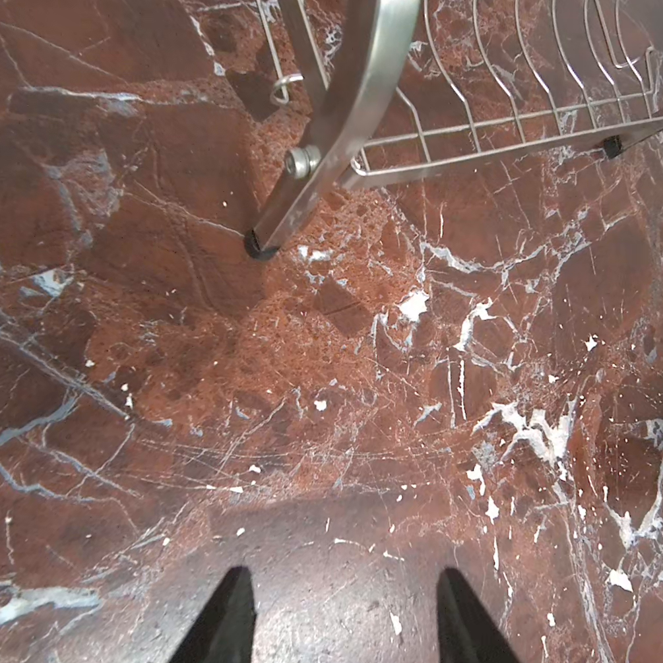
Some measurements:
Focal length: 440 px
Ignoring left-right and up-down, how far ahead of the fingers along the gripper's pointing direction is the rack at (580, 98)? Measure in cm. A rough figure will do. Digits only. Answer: 33
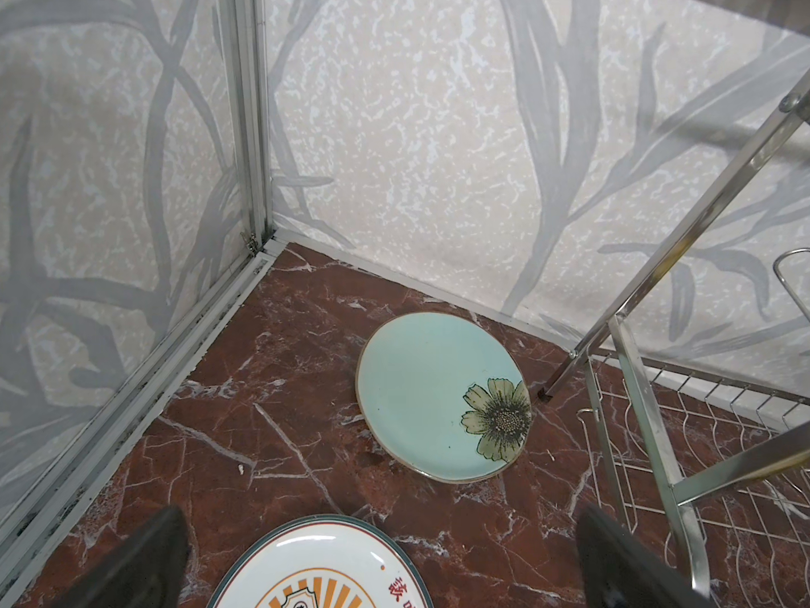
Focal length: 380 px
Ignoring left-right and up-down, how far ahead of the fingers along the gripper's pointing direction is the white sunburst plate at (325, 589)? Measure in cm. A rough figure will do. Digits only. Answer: 12
